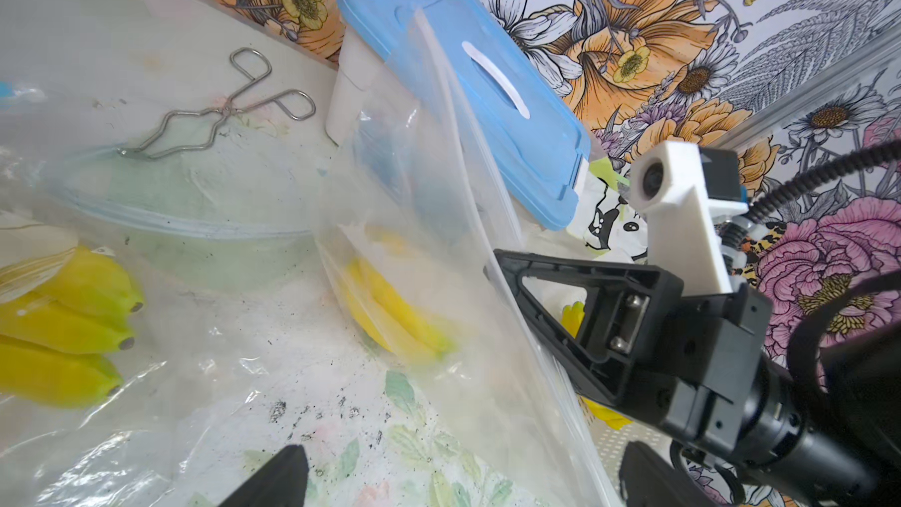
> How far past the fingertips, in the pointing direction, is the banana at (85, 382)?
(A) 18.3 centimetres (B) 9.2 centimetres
(B) 9.2 centimetres
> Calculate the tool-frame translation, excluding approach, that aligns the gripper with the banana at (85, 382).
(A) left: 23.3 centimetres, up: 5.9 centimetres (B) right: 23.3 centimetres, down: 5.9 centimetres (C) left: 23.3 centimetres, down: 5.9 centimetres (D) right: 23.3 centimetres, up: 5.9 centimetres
(C) left: 23.3 centimetres, down: 5.9 centimetres
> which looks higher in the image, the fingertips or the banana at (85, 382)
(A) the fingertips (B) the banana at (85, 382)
(B) the banana at (85, 382)
